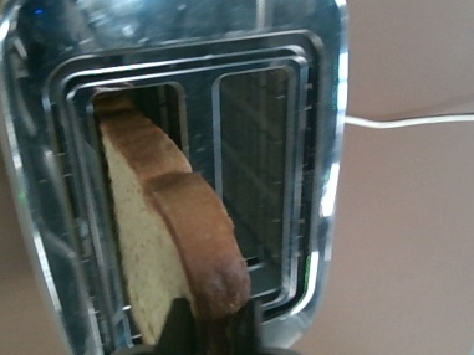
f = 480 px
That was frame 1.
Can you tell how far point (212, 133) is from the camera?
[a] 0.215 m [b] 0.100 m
a
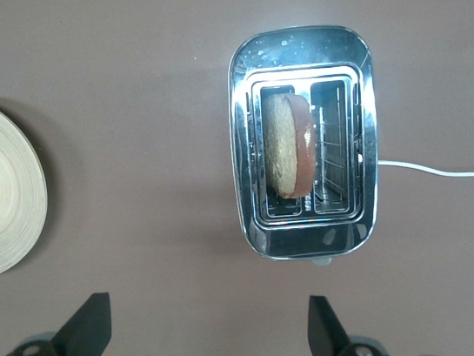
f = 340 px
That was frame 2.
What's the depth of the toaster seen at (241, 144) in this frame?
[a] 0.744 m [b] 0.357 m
b
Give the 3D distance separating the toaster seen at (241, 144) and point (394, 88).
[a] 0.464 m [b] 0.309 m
b
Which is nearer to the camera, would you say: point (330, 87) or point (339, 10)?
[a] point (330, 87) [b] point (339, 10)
a
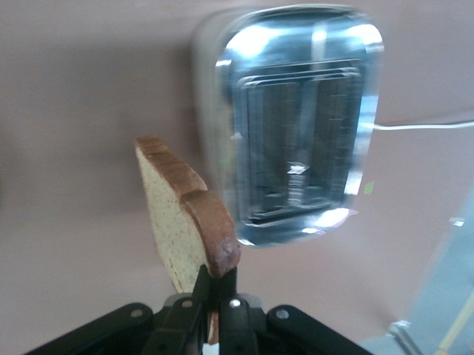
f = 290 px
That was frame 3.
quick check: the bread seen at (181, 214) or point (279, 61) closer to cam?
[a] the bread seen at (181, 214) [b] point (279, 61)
a
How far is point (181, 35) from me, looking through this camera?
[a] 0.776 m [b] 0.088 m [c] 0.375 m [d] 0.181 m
c
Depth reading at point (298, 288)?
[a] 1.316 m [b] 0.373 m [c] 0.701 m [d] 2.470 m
c
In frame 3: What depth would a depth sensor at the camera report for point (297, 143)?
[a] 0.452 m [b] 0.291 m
b
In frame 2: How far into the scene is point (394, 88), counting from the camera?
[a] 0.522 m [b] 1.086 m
a
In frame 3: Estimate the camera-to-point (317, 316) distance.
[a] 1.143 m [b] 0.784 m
b
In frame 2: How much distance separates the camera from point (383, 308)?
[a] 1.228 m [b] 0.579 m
b
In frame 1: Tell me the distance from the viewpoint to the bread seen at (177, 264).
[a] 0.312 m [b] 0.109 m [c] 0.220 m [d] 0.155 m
d
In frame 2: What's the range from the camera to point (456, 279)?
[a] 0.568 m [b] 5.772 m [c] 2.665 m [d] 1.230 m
a
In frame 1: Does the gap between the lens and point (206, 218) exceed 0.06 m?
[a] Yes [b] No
a
